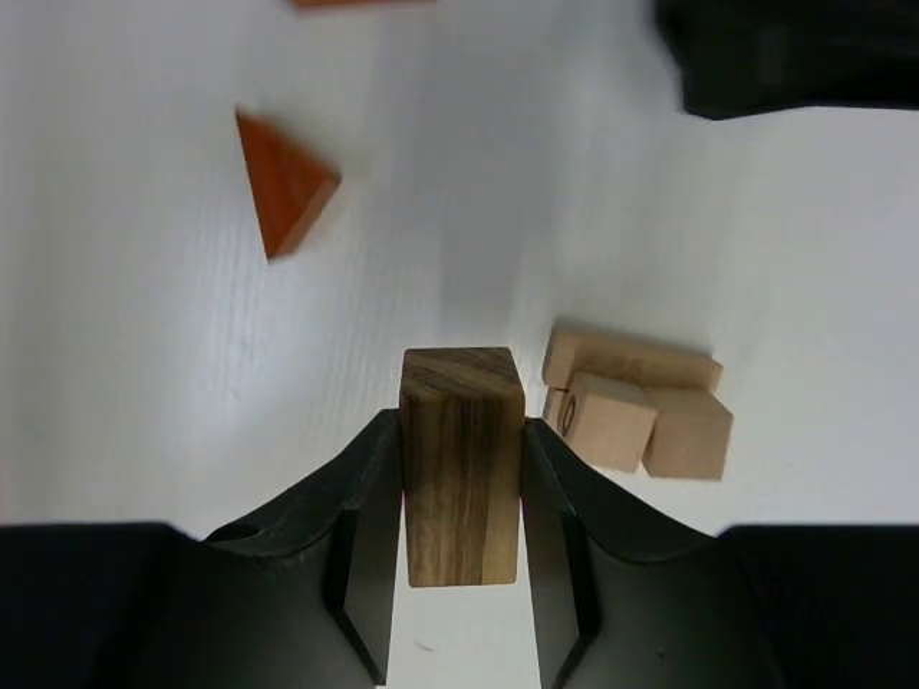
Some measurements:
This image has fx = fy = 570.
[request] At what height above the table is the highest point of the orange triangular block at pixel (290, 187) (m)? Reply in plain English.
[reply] The top of the orange triangular block at pixel (290, 187) is 0.029 meters above the table.
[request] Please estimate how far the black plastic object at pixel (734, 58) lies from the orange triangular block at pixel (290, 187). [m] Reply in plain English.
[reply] The distance of the black plastic object at pixel (734, 58) from the orange triangular block at pixel (290, 187) is about 0.158 meters.
